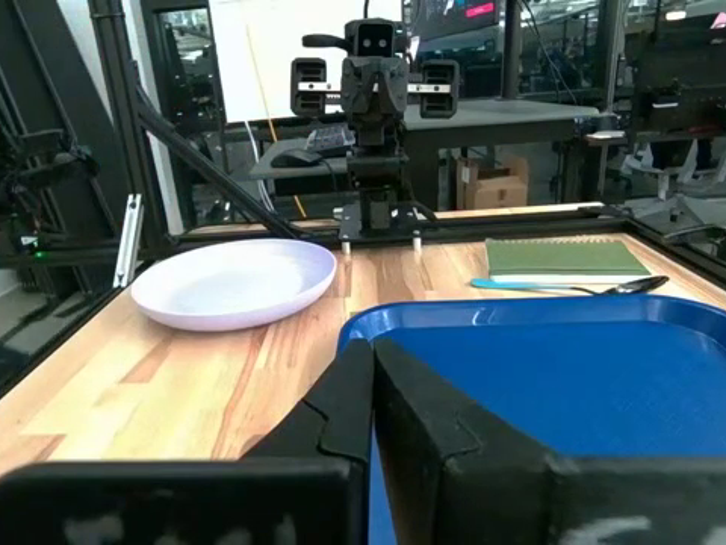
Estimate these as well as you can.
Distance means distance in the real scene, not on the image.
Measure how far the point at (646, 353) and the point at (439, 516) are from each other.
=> 0.452 m
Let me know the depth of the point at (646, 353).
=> 0.446 m
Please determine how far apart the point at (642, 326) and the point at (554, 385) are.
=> 0.146 m
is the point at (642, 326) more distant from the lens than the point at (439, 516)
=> Yes
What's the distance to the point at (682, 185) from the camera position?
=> 3.250 m
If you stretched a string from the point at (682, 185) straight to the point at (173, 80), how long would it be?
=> 3.485 m
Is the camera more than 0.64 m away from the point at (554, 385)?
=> No
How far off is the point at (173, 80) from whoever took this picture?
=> 3.450 m
